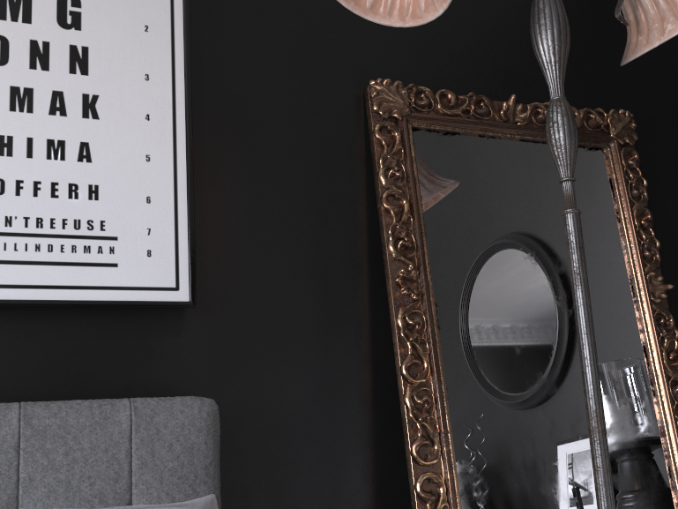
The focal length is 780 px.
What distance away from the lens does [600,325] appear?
2.39 meters

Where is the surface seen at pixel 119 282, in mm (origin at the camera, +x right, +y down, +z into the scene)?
(-525, 67, 1847)

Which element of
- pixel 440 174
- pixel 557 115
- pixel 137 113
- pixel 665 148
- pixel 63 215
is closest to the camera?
pixel 557 115

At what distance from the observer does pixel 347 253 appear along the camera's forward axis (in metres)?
2.18

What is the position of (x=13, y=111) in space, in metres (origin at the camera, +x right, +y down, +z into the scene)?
(-0.77, -0.34, 1.83)

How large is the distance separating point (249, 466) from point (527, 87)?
59.1 inches

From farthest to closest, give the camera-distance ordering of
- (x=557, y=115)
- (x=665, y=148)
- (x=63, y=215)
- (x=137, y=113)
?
1. (x=665, y=148)
2. (x=137, y=113)
3. (x=63, y=215)
4. (x=557, y=115)

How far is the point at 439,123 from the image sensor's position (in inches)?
92.0

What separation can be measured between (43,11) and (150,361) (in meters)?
0.90

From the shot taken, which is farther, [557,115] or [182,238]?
[182,238]

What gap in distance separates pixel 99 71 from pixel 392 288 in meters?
0.94

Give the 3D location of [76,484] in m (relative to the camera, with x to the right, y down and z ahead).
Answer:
(-0.55, 0.48, 1.60)

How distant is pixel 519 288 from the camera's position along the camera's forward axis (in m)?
2.30

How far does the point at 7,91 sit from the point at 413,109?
112cm

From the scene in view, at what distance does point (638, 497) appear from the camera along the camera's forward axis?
2.25 metres

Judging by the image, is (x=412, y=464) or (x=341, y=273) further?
(x=341, y=273)

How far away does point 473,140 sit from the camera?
94.3 inches

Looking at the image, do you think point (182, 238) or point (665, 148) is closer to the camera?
point (182, 238)

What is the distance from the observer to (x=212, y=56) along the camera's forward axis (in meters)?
2.13

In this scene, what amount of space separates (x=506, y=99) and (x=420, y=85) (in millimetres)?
313

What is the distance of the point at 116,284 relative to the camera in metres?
1.84

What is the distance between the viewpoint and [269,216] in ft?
6.89

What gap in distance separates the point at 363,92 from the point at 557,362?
964 mm
